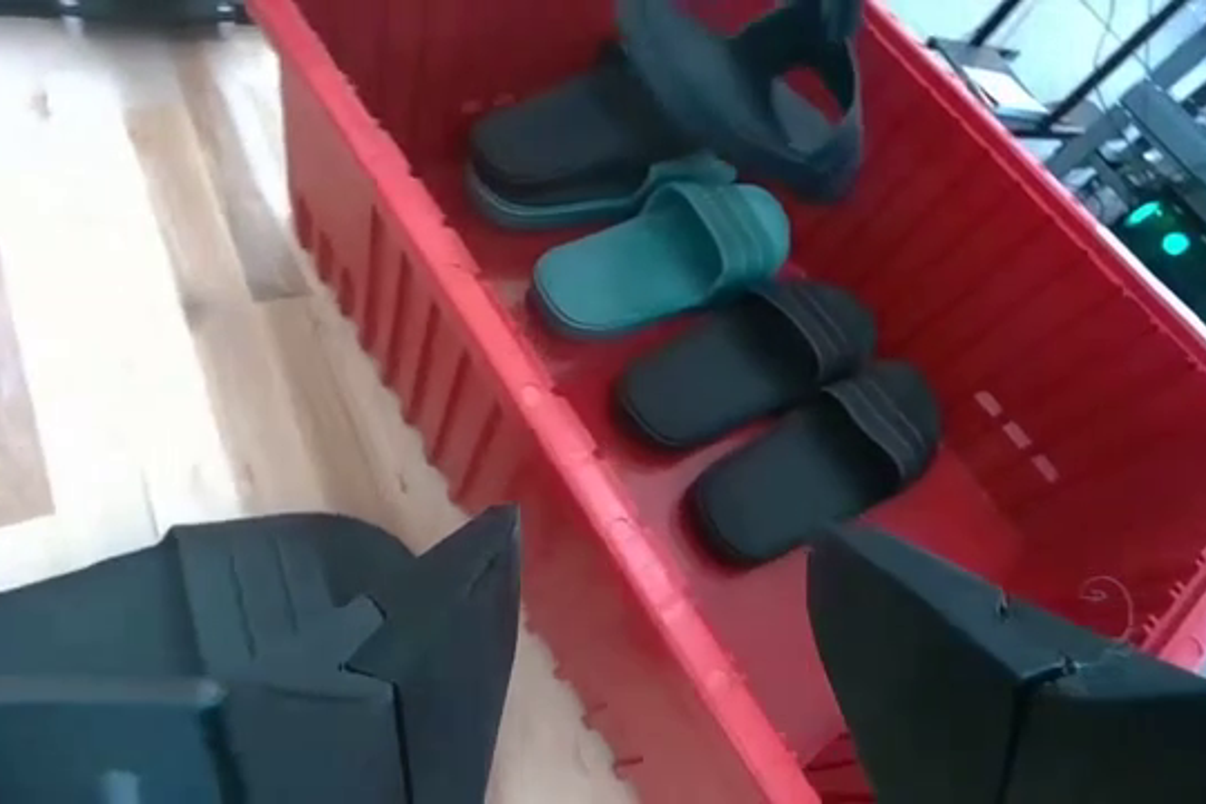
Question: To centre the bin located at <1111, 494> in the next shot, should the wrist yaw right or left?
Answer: right

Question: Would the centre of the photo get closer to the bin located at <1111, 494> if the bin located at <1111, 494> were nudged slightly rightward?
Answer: no

